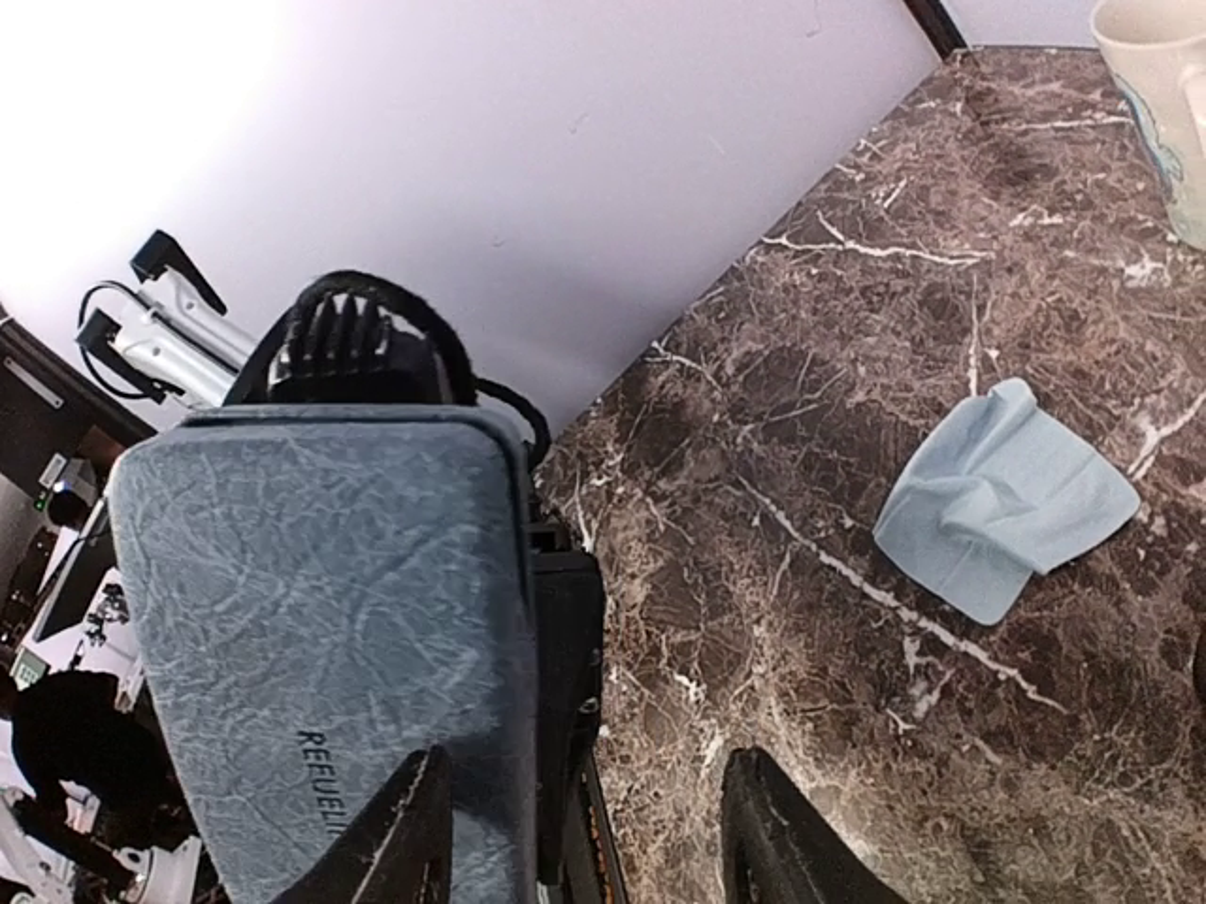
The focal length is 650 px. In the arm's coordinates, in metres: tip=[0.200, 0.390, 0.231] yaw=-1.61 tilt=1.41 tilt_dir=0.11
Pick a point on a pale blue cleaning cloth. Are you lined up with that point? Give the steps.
Pale blue cleaning cloth: pixel (1003, 498)
Where the gripper would land if lowered vertically: (587, 781)
Offset right in the image ≈ 0.093 m
Offset up in the image ≈ 0.160 m
Image right, in the arm's axes = (cos(yaw), sin(yaw)) = (cos(-1.61), sin(-1.61)) = (-0.039, -0.999)
Image up, in the arm's axes = (-sin(yaw), cos(yaw)) = (0.999, -0.039)
Move = offset right × image right + offset up × image up = 0.093 × (-0.039, -0.999) + 0.160 × (0.999, -0.039) = (0.156, -0.099) m
Goal = tip + move = (0.200, 0.390) + (0.156, -0.099) = (0.356, 0.291) m
Length of the move = √(0.156² + (-0.099)²) = 0.185 m
Lined up (within 0.02 m)? 0.185 ≥ 0.02, so no
